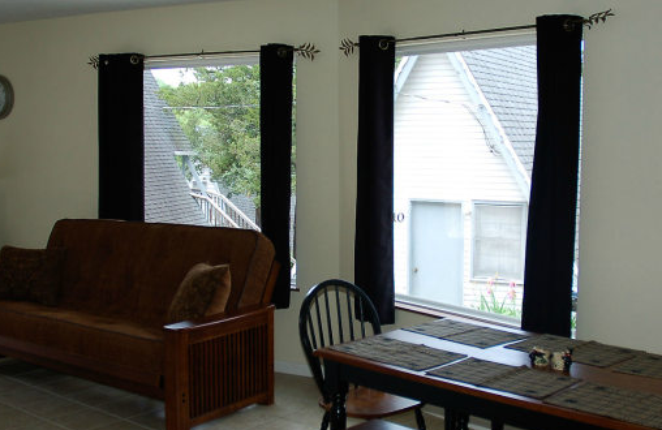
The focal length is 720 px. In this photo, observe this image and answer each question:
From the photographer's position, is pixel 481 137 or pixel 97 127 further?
pixel 97 127

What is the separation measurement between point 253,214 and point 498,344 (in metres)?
2.72

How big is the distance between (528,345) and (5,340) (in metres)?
3.37

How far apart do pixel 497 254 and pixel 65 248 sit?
9.60ft

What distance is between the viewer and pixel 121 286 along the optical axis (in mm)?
4632

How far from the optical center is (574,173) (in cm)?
345

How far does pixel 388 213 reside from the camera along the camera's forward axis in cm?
428

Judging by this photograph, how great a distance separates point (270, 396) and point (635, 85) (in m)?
2.60

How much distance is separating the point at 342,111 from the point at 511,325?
1.74 meters

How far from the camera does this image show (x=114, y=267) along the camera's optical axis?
186 inches

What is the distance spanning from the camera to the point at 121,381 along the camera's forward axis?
401cm

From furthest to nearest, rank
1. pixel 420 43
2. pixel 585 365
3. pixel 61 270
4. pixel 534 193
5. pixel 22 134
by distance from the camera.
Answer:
pixel 22 134 > pixel 61 270 > pixel 420 43 > pixel 534 193 > pixel 585 365

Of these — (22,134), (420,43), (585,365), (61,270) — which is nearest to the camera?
(585,365)

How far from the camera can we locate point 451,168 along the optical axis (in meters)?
4.26

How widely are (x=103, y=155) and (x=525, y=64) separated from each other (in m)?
3.14

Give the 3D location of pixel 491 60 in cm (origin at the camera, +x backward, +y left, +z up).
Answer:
(-403, -90, 86)

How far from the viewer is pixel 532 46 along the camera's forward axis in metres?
3.79

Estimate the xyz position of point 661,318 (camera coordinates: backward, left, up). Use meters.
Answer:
(-3.24, -1.51, -0.47)

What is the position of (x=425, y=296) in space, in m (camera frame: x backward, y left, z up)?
(-4.42, -0.58, -0.50)

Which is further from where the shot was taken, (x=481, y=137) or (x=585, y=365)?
(x=481, y=137)

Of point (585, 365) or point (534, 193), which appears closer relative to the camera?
point (585, 365)

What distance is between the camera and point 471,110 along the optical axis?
413 cm

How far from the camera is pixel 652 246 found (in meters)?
3.28
